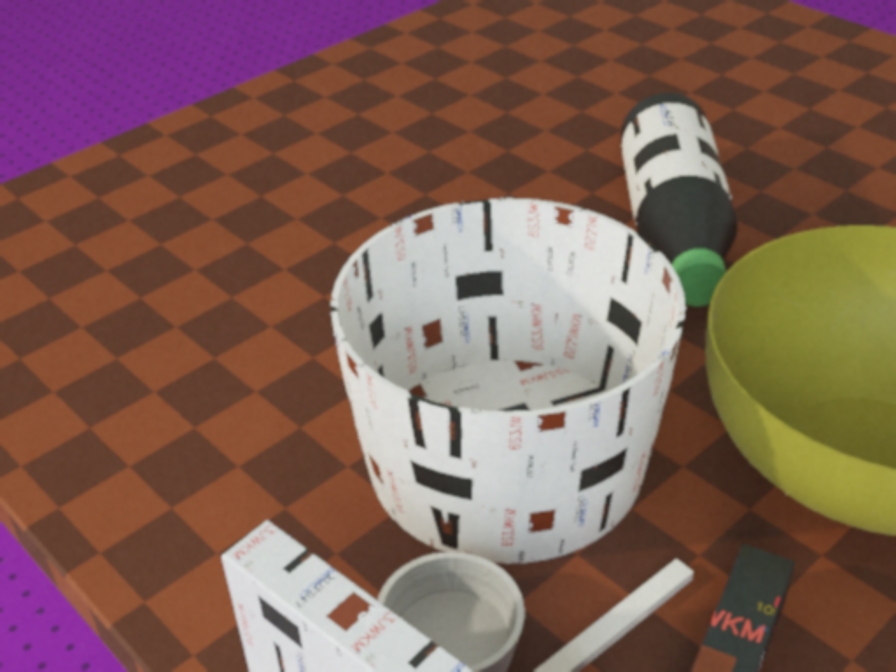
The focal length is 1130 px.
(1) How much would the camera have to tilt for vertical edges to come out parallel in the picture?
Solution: 40 deg
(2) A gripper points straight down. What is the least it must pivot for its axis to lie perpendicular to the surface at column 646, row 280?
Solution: 86 deg
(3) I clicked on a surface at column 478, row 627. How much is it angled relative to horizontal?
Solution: 0 deg
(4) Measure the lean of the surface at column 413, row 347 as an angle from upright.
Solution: 7 deg
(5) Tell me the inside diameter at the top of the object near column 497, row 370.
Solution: 152 millimetres
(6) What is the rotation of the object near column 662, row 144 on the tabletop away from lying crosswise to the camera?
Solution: 88 deg
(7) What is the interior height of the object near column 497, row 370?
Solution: 97 millimetres
